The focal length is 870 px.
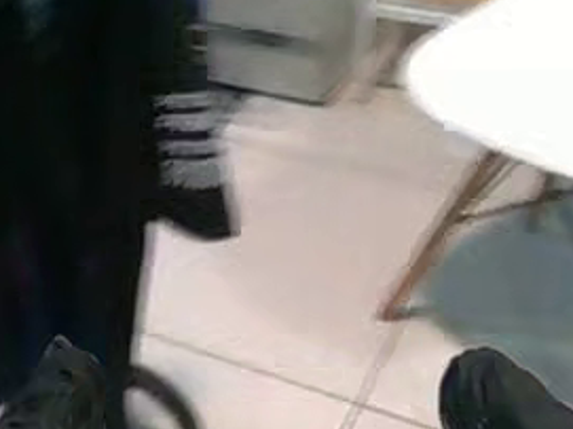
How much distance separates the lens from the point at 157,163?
2.175 ft

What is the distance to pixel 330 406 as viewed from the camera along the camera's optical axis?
1127mm

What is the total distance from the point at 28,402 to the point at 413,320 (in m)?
1.20

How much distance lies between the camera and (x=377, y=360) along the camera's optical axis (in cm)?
119.7

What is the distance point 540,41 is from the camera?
110.6 cm

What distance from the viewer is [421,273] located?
121.5 centimetres

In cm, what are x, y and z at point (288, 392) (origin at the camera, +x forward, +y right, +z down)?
(114.3, 0.2, 23.7)

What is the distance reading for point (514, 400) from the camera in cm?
9.0

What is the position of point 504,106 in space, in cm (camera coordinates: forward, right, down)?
(98.0, 23.1, -11.4)

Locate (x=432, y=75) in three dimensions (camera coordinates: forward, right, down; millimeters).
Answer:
(1022, 161, -155)

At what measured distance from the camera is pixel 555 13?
114.5 centimetres

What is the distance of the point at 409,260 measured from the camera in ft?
4.47

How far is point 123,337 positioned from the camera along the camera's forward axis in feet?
2.67
